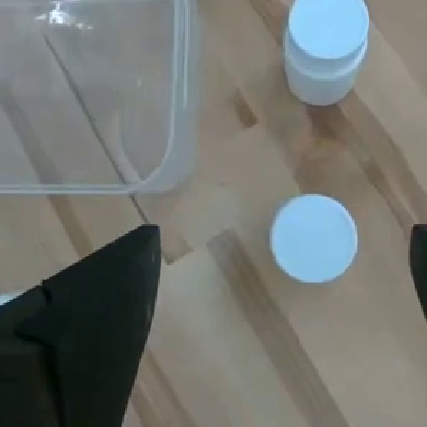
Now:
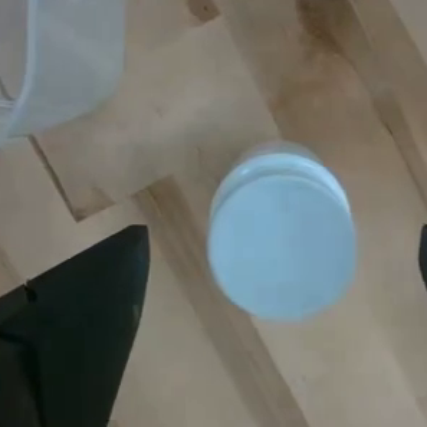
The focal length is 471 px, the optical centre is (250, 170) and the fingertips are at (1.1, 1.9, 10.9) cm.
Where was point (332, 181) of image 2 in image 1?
[343, 208]
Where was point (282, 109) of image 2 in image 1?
[303, 176]
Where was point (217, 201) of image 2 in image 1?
[269, 227]
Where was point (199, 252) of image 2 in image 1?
[253, 281]
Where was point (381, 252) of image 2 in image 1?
[378, 271]
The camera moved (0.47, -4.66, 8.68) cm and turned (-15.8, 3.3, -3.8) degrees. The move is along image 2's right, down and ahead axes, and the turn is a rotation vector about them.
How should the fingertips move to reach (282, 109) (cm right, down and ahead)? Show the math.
Same point in image 1: (303, 176)
Lens distortion: small
With the camera's turn undone = (303, 176) rotated by (15.8, -3.3, 3.8) degrees = (281, 46)
Shift in y = 46 - 109 = -63 px
Pixels from centre = 46 - 170 = -124 px
Depth = (focal length * move down - pixels from centre * move ahead) / shift = (471 * (-4.66) - (-124) * 8.68) / (-63) = (-2194.86 - (-1076.32)) / (-63) = -1118.54 / (-63) = 17.8 cm
Right of the camera = (x - centre x) * depth / focal length = (282 - 250) * 17.8 / 471 = 1.2 cm
Down from the camera = (y - centre y) * depth / focal length = (109 - 170) * 17.8 / 471 = -2.3 cm
Offset = (right, down, depth) - fingertips = (1.2, -2.3, 17.8) - (1.1, 1.9, 10.9) = (0.1, -4.2, 6.9) cm
Is that point where the fingertips would close? no
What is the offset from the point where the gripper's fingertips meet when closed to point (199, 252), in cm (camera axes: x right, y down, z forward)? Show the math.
Same point in image 1: (253, 281)
Lens distortion: small
With the camera's turn undone = (253, 281) rotated by (15.8, -3.3, 3.8) degrees = (223, 148)
Shift in y = 148 - 252 = -104 px
Pixels from centre = 148 - 170 = -22 px
Depth = (focal length * move down - pixels from centre * move ahead) / shift = (471 * (-4.66) - (-22) * 8.68) / (-104) = (-2194.86 - (-190.96)) / (-104) = -2003.9 / (-104) = 19.3 cm
Right of the camera = (x - centre x) * depth / focal length = (199 - 250) * 19.3 / 471 = -2.1 cm
Down from the camera = (y - centre y) * depth / focal length = (252 - 170) * 19.3 / 471 = 3.4 cm
Offset = (right, down, depth) - fingertips = (-2.1, 3.4, 19.3) - (1.1, 1.9, 10.9) = (-3.2, 1.5, 8.4) cm
Is that point where the fingertips would close? no
